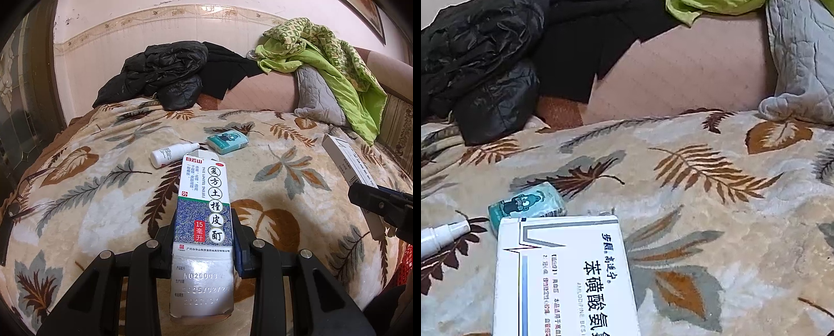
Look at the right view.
Operator: Compute the depth of pixel (x=756, y=173) in camera coordinates. (in m)
Robot: 0.403 m
Operator: Has pixel (x=600, y=85) got more than 0.3 m of space between it and the camera?
Robot: yep
Operator: Is it pixel (x=481, y=63) or the wider white tablet box near (x=567, y=309) that's farther from the camera?
Robot: pixel (x=481, y=63)
Operator: What's the camera's distance to pixel (x=580, y=229) (m)?
Robot: 0.138 m
Operator: Find the depth of pixel (x=711, y=225). (in m)
Robot: 0.314 m
Operator: Pixel (x=546, y=178) further away than pixel (x=827, y=63)?
Robot: nope
